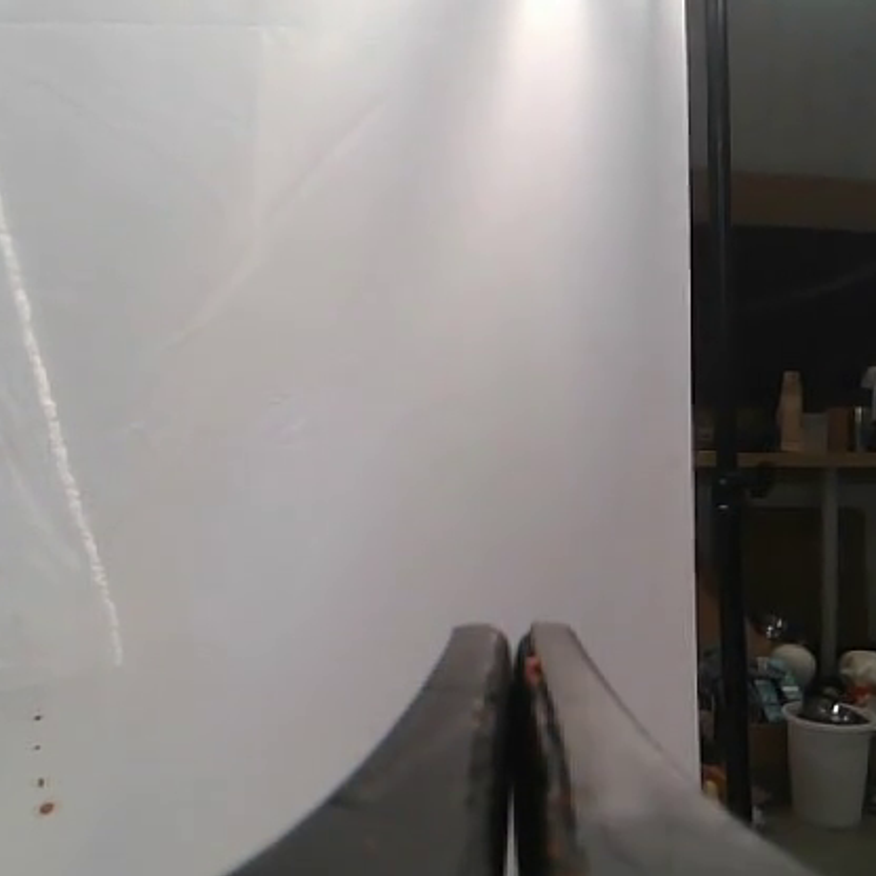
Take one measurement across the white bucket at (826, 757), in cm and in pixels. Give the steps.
Real size: about 28.0 cm
Edge pixels: (819, 824), (831, 725)
Size in pixels = sqrt((831 - 819)^2 + (824 - 725)^2) = 100 px
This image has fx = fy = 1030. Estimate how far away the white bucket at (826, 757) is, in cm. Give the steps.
Distance from the camera = focal length * real size / size in pixels = 1030 * 28.0 / 100 = 288.4 cm
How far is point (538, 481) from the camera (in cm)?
71.3
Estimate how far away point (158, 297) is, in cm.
66.2
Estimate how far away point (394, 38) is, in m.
0.688
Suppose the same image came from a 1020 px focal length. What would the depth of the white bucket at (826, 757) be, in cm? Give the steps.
Distance from the camera = focal length * real size / size in pixels = 1020 * 28.0 / 100 = 285.6 cm
